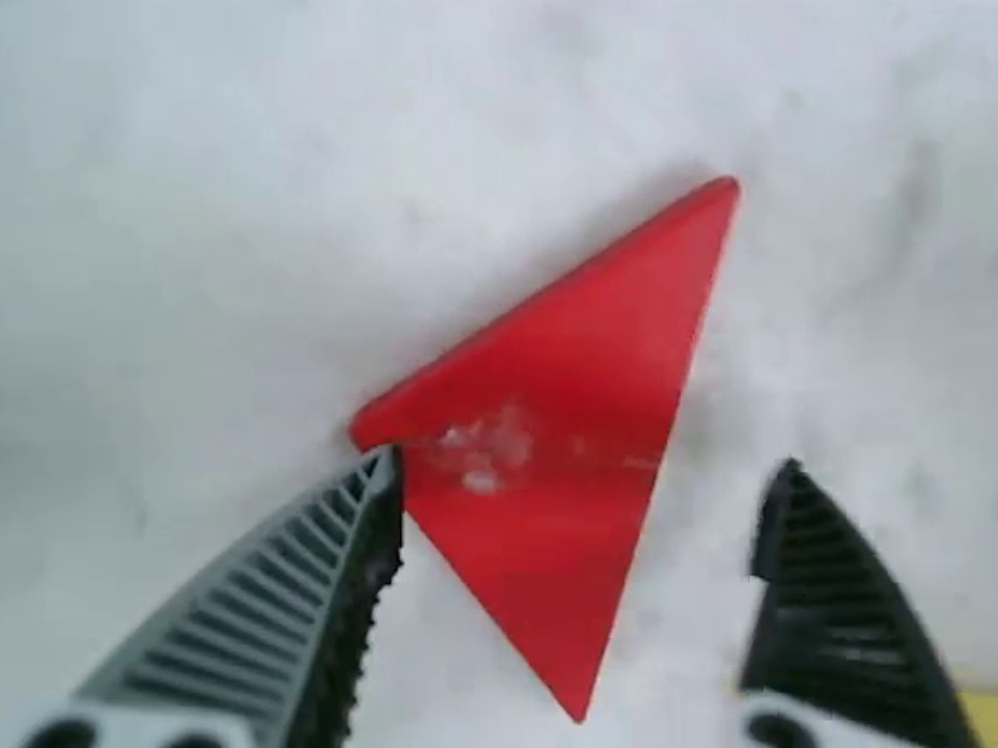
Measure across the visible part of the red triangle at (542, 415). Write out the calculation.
Physical size ≈ 4.0 cm
Opposite edges: (412, 377), (662, 451)
Size in the image = √((662 - 412)² + (451 - 377)²) = 261 px
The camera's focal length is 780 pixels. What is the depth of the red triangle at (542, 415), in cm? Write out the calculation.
Depth = focal length × physical size / size in the image = 780 × 4.0 / 261 = 12.0 cm
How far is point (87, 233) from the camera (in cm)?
11.9
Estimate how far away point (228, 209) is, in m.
0.118
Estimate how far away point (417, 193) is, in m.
0.117
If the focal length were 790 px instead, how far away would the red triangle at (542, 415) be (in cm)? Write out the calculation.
Depth = focal length × physical size / size in the image = 790 × 4.0 / 261 = 12.1 cm
